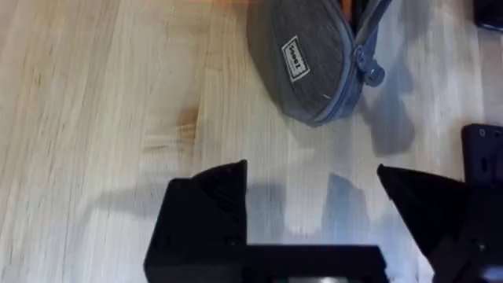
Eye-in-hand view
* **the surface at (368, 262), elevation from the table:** 204 millimetres
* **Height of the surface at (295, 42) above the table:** 45 millimetres
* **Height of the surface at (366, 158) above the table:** 0 millimetres
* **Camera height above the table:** 275 millimetres
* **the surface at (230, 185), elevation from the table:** 163 millimetres
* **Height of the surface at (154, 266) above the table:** 187 millimetres
